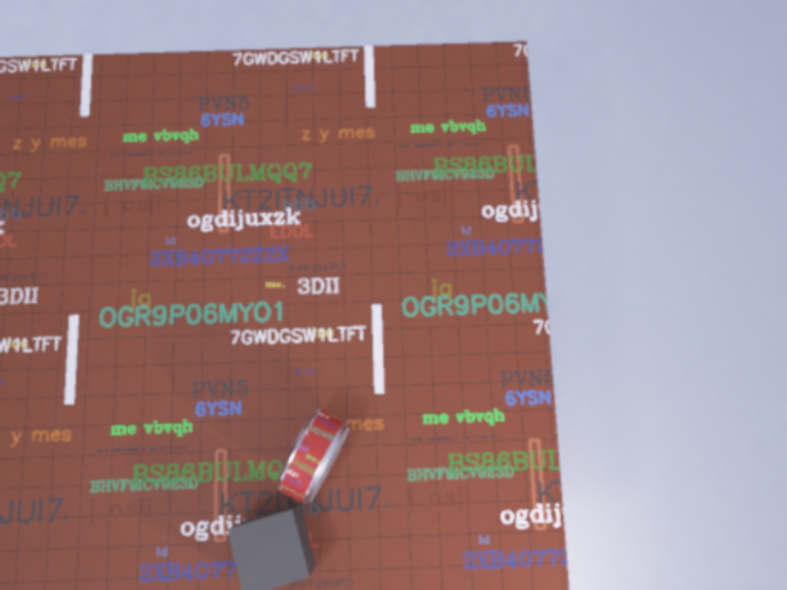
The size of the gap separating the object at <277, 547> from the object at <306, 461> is 0.8 cm.
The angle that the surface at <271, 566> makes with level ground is 0°.
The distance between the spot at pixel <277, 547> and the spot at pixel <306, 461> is 8.5 cm.
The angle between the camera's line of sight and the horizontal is 79°.
